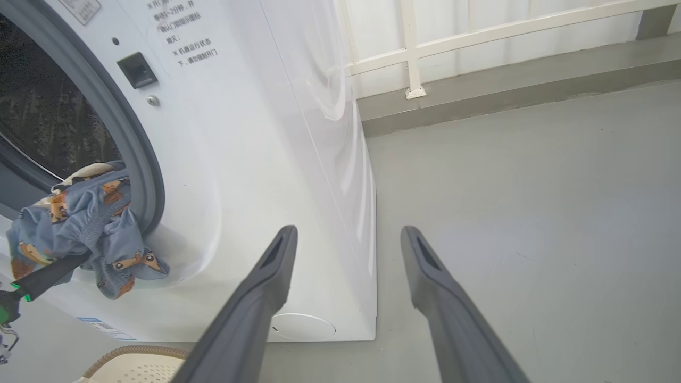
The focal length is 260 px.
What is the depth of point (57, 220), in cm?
25.8
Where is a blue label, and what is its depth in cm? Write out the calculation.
Location: (101, 325)
Edges: (84, 317), (130, 341)
Apparent span = √((130 − 84)² + (341 − 317)²) = 52 px
Physical span ≈ 10.0 cm
Distance = focal length × physical span ÷ apparent span = 260 × 10.0 ÷ 52 = 50.0 cm
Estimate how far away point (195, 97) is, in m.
0.173
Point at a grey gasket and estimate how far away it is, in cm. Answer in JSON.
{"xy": [139, 160], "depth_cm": 23.4}
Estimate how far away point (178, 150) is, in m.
0.224
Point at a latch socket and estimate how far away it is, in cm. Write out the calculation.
Location: (138, 69)
Edges: (128, 56), (146, 85)
Apparent span = √((146 − 128)² + (85 − 56)²) = 34 px
Physical span ≈ 2.2 cm
Distance = focal length × physical span ÷ apparent span = 260 × 2.2 ÷ 34 = 16.8 cm
